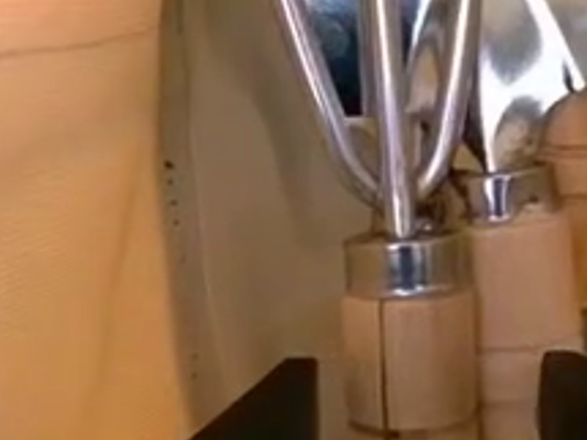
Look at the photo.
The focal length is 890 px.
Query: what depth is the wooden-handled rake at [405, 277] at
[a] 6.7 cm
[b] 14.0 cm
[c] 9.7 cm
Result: c
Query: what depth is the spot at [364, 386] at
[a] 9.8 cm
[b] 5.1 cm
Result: a
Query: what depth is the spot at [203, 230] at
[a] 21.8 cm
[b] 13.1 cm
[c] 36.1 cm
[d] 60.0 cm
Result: b
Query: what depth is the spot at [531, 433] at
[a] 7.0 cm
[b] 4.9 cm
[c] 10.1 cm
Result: c
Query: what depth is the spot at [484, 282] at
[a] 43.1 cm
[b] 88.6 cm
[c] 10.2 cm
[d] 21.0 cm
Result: c
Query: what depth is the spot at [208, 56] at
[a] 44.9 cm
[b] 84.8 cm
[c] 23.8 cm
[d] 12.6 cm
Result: d
